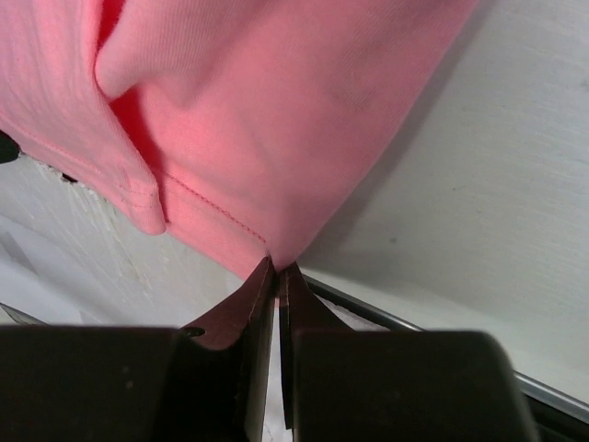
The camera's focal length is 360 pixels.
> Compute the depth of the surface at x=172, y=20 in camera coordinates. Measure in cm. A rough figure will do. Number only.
8
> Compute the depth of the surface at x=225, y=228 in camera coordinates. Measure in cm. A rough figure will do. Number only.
15
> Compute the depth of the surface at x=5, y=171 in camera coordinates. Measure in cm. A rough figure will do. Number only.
22
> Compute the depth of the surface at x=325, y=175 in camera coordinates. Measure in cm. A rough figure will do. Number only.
11
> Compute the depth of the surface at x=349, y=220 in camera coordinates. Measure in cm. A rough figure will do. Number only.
12
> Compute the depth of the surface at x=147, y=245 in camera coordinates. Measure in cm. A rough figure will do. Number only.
20
